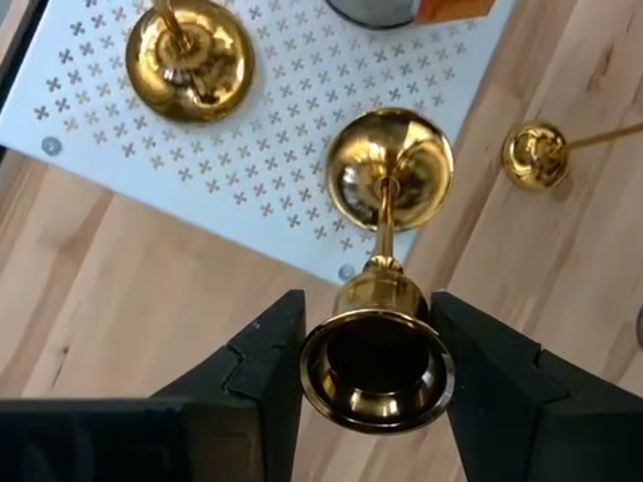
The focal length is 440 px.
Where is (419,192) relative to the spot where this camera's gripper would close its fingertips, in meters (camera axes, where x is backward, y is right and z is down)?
(-0.115, 0.039, -0.045)

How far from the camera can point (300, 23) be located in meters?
0.239

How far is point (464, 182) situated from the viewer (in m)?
0.409

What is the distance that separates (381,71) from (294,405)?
0.207 meters

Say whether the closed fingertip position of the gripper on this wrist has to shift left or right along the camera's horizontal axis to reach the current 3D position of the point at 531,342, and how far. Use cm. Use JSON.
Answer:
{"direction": "right", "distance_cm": 2.6}

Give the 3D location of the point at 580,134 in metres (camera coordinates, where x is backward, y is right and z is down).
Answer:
(-0.416, 0.253, -0.104)

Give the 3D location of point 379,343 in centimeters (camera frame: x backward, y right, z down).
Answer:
(-9.1, 1.2, 2.2)

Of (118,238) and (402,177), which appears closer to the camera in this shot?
(402,177)

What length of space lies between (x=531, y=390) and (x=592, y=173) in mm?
437

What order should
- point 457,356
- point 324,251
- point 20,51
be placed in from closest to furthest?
point 457,356 → point 324,251 → point 20,51

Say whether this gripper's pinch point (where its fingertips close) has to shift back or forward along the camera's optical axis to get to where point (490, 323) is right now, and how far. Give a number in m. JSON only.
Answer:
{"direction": "back", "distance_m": 0.023}

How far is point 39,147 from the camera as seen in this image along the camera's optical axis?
230mm

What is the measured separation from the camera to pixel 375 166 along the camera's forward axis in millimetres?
218

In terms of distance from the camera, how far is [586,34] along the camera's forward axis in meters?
0.413

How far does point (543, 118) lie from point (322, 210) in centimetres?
29.0

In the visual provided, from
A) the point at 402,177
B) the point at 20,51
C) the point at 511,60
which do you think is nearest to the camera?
the point at 402,177

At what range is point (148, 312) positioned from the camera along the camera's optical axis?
1.278ft

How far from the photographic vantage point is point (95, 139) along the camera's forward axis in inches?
9.15

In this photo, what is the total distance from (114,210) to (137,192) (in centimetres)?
17.1

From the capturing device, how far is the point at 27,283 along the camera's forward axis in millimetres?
381

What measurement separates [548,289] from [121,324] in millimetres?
404

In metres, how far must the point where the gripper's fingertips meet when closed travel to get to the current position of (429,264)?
0.313

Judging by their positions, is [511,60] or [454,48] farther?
[511,60]

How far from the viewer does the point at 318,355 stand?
3.55 inches

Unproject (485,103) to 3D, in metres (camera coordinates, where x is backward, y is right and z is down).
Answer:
(-0.408, 0.156, -0.130)

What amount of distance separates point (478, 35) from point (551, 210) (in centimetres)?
23.3

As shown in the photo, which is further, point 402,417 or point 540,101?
point 540,101
